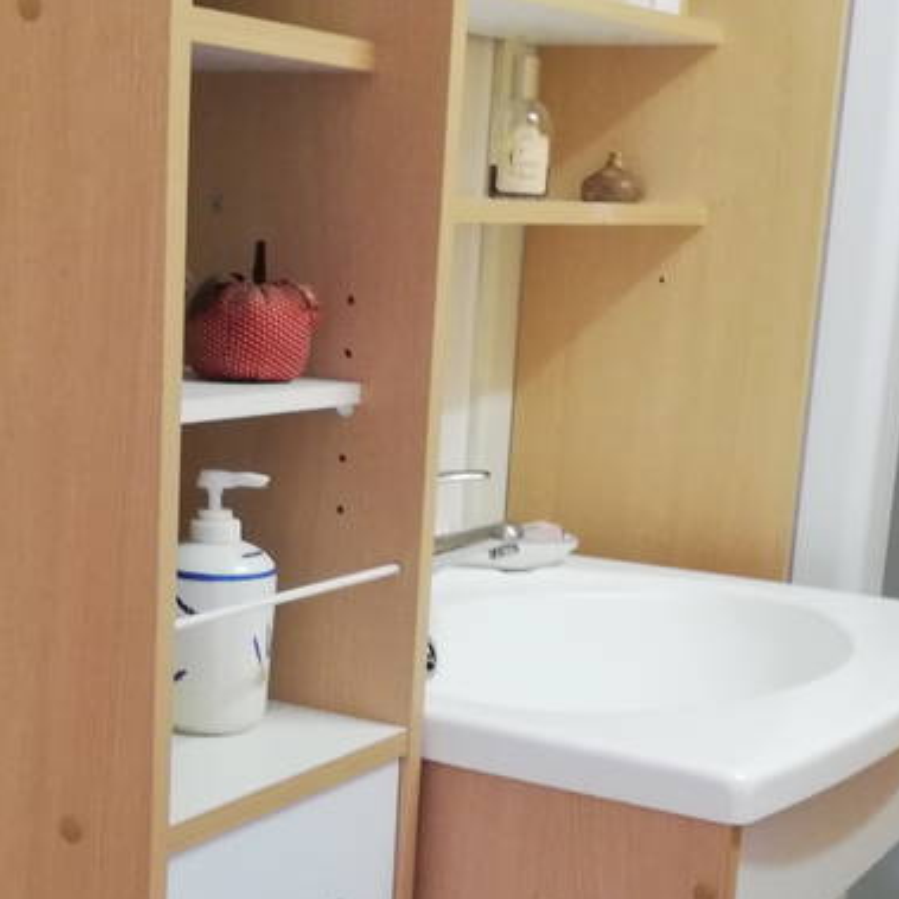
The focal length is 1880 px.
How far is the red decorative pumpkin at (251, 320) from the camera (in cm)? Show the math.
Edges: (258, 240), (258, 384)
Actual size ≈ 8.6 cm
Size in pixels = 384 − 240 = 144 px
Distance from the camera = focal length × actual size / size in pixels = 1880 × 8.6 / 144 = 112.3 cm
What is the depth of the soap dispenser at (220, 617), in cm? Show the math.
Edges: (230, 470), (223, 735)
Actual size ≈ 16.3 cm
Size in pixels = √((230 − 223)² + (735 − 470)²) = 265 px
Distance from the camera = focal length × actual size / size in pixels = 1880 × 16.3 / 265 = 115.6 cm
